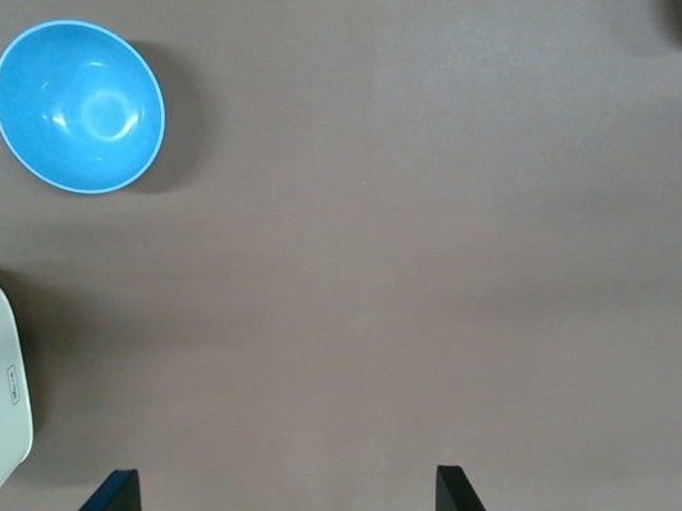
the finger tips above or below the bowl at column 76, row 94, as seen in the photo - Below.
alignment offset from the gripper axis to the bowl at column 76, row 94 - Left: 211mm, up: 210mm.
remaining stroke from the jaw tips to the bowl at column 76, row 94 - 300mm.
